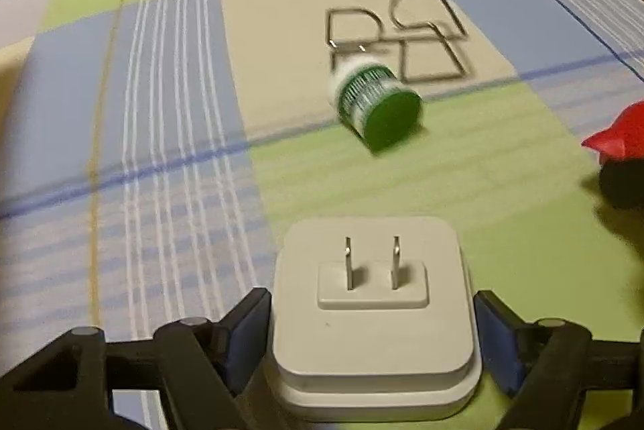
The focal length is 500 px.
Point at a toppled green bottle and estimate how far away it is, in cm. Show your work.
Position in the image: (377, 104)
Edges: (336, 66), (407, 136)
Size in pixels = √((407 − 336)² + (136 − 66)²) = 100 px
True size ≈ 4.5 cm
Depth = focal length × true size / size in pixels = 500 × 4.5 / 100 = 22.5 cm
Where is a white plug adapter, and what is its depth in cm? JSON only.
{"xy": [372, 308], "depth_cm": 13.3}
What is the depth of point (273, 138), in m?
0.228
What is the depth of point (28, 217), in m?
0.193
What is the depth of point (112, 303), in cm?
16.8
